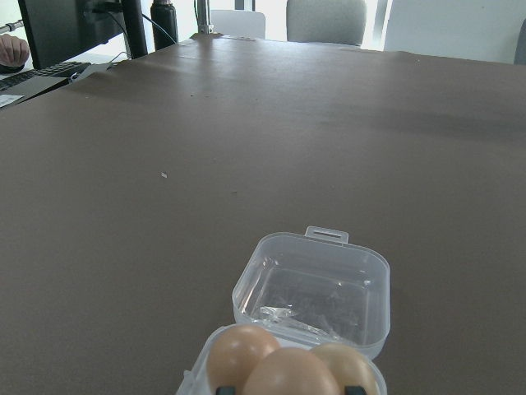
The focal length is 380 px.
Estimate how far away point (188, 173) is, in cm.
44.8
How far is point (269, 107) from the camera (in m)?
0.634
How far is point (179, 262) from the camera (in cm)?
32.2
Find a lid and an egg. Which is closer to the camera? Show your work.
Lid: at (313, 287), depth ≈ 29.8 cm
Egg: at (291, 370), depth ≈ 15.5 cm
Compare the depths: 15.5 < 29.8
Closer: egg
